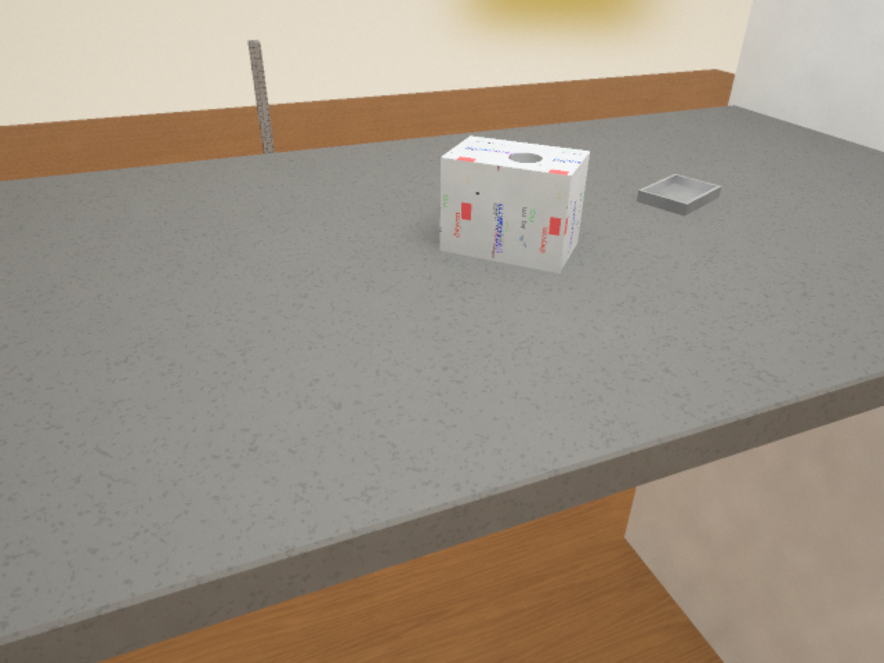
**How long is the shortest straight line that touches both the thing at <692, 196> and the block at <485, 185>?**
roughly 113 millimetres

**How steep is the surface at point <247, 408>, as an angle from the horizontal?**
roughly 0 deg

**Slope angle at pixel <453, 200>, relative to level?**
roughly 90 deg

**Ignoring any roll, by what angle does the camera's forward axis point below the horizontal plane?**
roughly 32 deg

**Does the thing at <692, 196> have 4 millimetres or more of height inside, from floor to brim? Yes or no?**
yes

